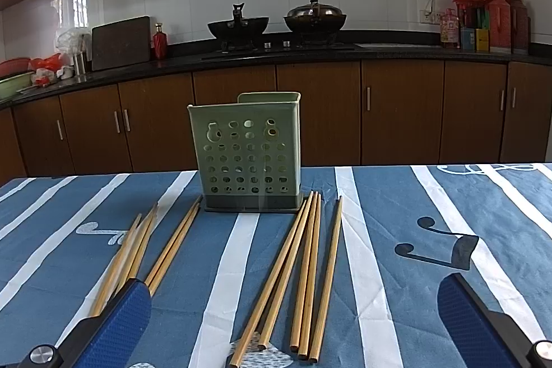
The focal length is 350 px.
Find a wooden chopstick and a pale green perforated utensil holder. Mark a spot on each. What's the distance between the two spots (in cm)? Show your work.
Wooden chopstick: pixel (338, 219), depth ≈ 41.1 cm
Pale green perforated utensil holder: pixel (247, 143), depth ≈ 40.4 cm
Offset in the image plane ≈ 14.0 cm
Depth offset = 41.1 - 40.4 = 0.7 cm
Total distance = √(offset in the image plane² + depth offset²) = √(14.0² + 0.7²) = 14.0 cm
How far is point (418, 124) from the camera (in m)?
1.560
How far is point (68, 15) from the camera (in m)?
1.758
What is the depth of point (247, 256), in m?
0.353
